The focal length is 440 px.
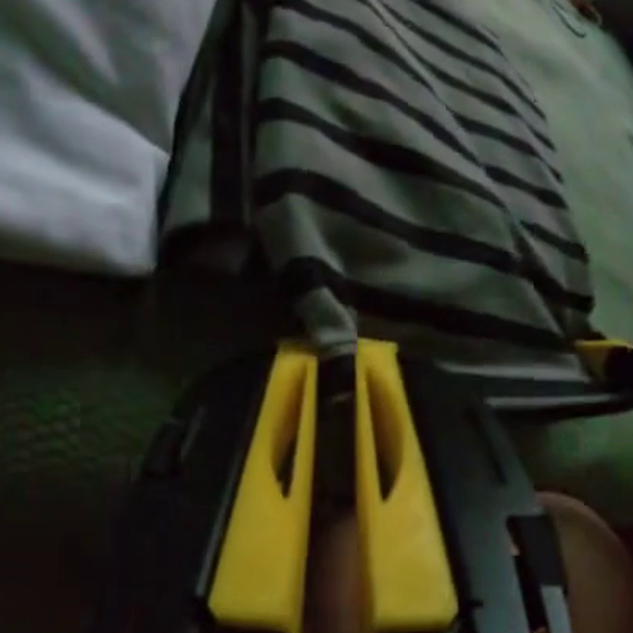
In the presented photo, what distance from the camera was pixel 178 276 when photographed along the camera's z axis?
0.197 m

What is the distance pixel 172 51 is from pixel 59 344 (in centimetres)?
13.4

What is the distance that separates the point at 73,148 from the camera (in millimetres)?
147

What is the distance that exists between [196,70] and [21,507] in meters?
0.211

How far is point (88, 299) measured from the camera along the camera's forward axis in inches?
6.81

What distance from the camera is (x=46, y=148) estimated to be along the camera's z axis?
5.50 inches

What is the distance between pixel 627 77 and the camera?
1031 mm

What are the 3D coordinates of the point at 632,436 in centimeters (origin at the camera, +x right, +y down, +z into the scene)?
(32.7, 11.8, 37.2)

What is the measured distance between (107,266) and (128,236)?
1.5cm

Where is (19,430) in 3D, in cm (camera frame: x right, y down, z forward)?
(-11.9, 4.2, 14.9)

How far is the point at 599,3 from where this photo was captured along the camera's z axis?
50.10 inches

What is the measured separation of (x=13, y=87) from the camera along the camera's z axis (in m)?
0.128

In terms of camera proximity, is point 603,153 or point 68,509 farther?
point 603,153

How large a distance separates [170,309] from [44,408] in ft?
0.226

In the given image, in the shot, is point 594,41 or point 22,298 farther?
point 594,41

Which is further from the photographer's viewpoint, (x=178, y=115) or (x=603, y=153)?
(x=603, y=153)

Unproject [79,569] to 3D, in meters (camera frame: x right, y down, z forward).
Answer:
(-0.100, 0.101, 0.148)

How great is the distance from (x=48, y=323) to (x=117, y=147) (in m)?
0.076

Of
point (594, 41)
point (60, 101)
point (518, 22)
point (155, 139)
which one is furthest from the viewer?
point (594, 41)

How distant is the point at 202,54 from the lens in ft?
0.646

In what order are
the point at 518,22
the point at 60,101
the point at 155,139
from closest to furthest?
the point at 60,101, the point at 155,139, the point at 518,22

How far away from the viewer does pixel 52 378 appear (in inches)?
6.29

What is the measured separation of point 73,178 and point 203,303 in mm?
80
